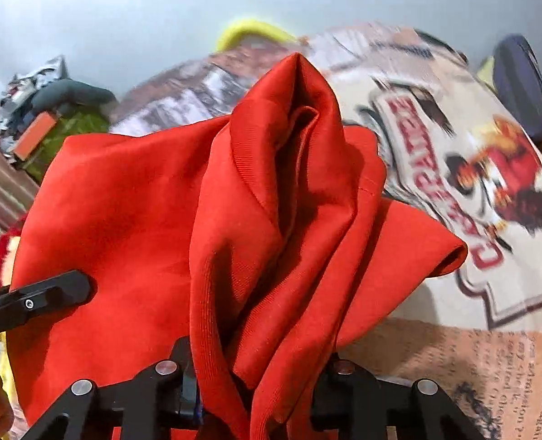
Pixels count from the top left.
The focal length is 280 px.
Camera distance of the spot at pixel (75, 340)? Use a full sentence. Seen from the camera, the spot at pixel (75, 340) lies at a depth of 10.9 cm.
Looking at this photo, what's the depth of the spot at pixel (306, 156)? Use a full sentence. The spot at pixel (306, 156) appears at a camera distance of 9.5 cm.
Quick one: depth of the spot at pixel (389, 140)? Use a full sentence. The spot at pixel (389, 140) lies at roughly 29.5 cm from the camera.
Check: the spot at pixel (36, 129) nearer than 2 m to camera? Yep.
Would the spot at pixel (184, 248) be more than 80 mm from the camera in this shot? Yep.
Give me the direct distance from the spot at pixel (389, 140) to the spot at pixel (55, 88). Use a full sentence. The spot at pixel (389, 140) and the spot at pixel (55, 88) sit about 154.4 cm from each other.
